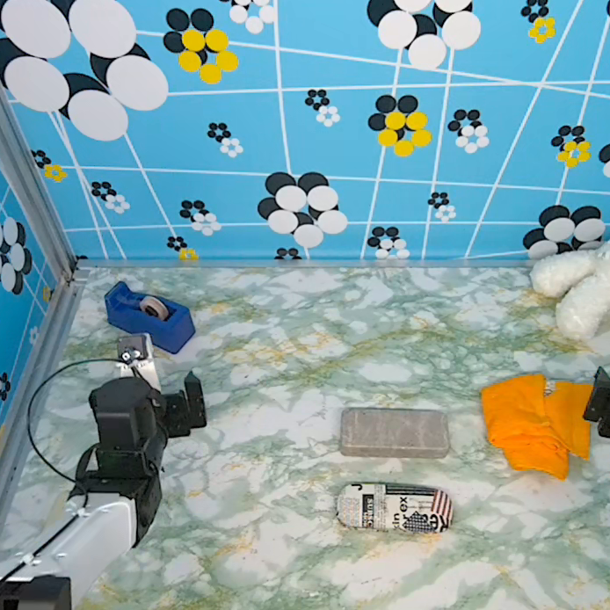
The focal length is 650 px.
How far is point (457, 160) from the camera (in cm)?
109.8
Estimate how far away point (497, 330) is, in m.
1.132
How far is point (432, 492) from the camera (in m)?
0.905
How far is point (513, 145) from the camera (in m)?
1.081
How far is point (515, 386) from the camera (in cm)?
102.2
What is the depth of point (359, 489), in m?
0.904
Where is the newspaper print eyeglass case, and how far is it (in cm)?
(372, 506), 88.5 cm
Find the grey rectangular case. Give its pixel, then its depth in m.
(399, 433), 0.966 m
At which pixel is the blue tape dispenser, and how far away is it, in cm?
(155, 319), 107.0 cm
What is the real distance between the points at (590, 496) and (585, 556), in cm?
9.4
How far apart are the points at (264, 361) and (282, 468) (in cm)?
19.8
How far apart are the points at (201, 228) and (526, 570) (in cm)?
79.8
